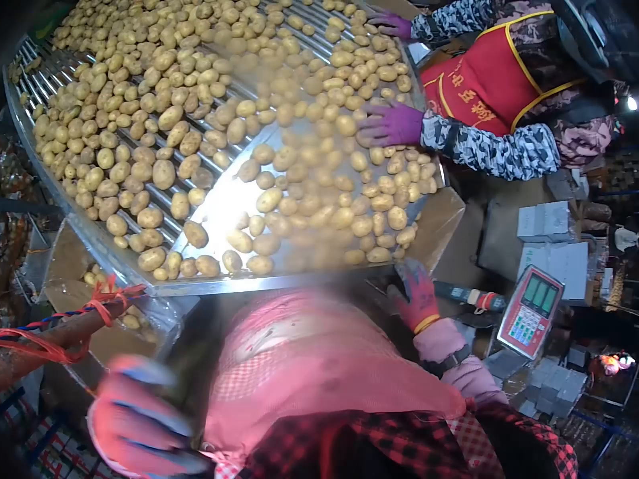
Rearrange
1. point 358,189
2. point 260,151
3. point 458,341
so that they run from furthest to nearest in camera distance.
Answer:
point 358,189 > point 260,151 > point 458,341

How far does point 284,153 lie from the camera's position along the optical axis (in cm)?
48.3

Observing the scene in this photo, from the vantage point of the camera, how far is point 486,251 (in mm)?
1373

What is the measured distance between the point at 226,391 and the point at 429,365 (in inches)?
13.18

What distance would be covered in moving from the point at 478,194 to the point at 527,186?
2.302ft

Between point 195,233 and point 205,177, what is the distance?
0.363ft

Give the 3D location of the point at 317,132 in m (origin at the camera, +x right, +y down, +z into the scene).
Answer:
(-0.006, -0.234, 0.503)

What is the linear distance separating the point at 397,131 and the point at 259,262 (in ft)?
1.38

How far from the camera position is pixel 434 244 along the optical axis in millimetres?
817

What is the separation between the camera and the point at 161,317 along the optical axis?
0.42m

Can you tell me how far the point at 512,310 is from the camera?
19.82 inches

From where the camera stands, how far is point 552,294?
0.45 meters

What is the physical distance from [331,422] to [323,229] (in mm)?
403

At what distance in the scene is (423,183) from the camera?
1.936 ft

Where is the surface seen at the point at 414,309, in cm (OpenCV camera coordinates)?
(17.8, 13.0, 42.6)

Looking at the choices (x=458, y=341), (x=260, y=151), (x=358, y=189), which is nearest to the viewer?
(x=458, y=341)

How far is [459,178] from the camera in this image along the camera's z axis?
150.5 cm

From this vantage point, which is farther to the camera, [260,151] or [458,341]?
[260,151]

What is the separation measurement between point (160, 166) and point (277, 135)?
0.26 metres

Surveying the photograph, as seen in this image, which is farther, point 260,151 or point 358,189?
point 358,189

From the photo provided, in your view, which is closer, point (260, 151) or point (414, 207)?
point (260, 151)

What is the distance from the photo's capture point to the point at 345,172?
531mm

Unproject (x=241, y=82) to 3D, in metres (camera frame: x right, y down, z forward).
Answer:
(-0.184, -0.366, 0.469)
